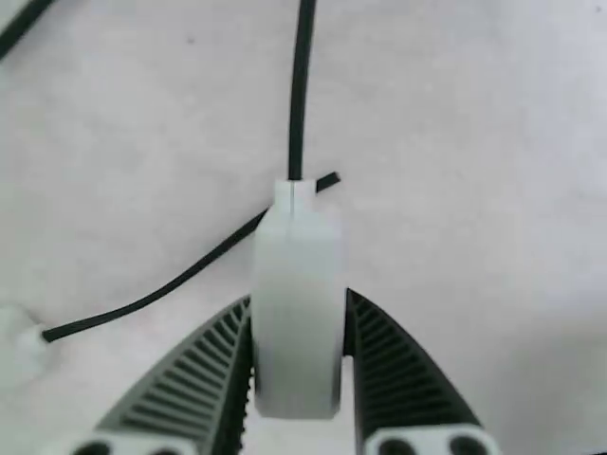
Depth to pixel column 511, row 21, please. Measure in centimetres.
Roughly 10.3 centimetres from the viewpoint.

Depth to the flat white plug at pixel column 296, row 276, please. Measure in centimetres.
Roughly 10.4 centimetres from the viewpoint.

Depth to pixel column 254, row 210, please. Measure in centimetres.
Roughly 13.5 centimetres from the viewpoint.

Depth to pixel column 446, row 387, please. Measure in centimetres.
Roughly 9.1 centimetres from the viewpoint.

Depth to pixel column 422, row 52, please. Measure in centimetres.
Roughly 10.7 centimetres from the viewpoint.

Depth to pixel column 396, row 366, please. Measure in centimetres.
Roughly 9.8 centimetres from the viewpoint.

